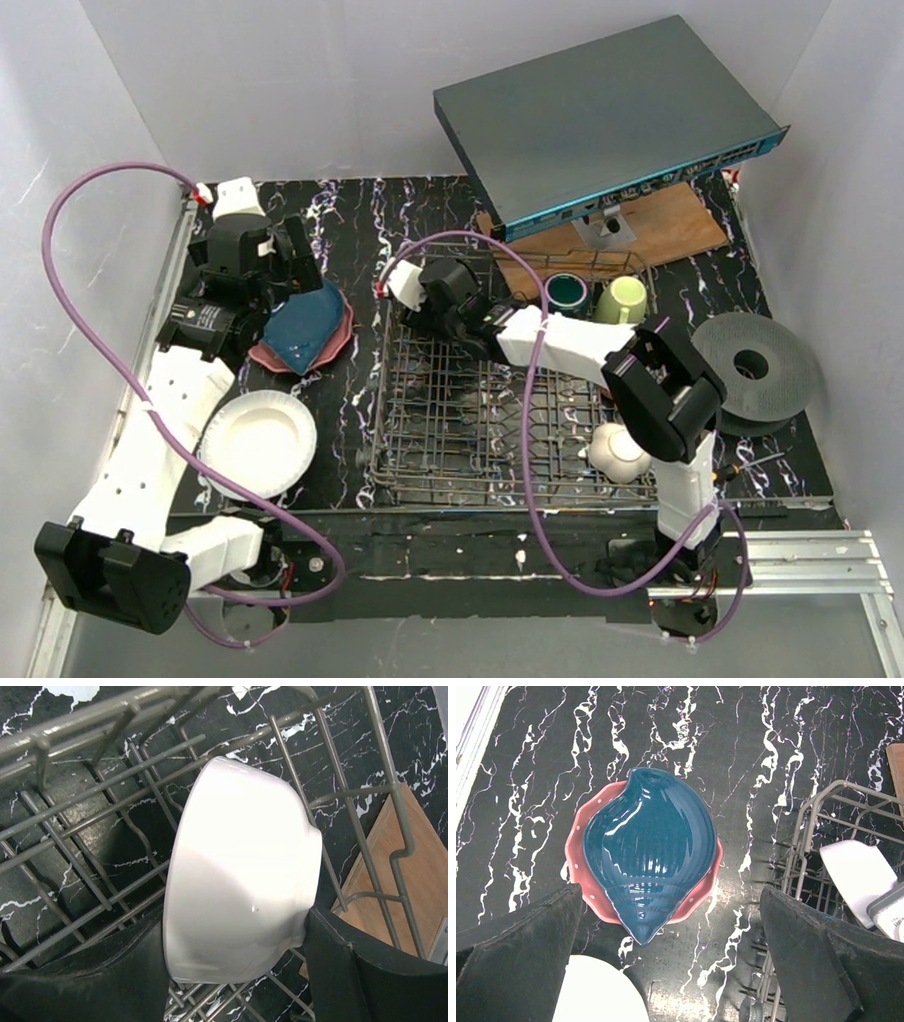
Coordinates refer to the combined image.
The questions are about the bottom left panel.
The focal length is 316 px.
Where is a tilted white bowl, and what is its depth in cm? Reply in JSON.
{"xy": [242, 861], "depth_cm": 10.7}
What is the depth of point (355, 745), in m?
0.298
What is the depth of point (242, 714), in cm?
22.9
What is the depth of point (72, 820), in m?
0.175
